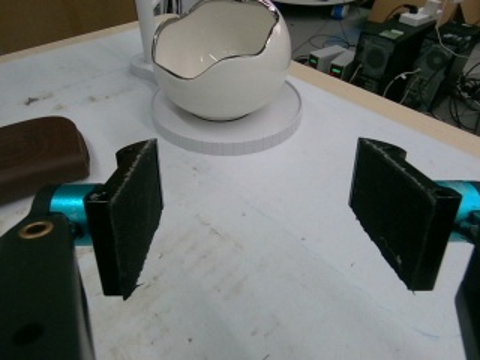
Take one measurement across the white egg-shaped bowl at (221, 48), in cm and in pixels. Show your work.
Actual span ≈ 13.2 cm
Edge pixels: (153, 60), (290, 60)
Span in pixels = 290 - 153 = 137 px
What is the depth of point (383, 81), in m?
1.46
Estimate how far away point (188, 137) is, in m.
0.31
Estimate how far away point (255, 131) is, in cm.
32.0
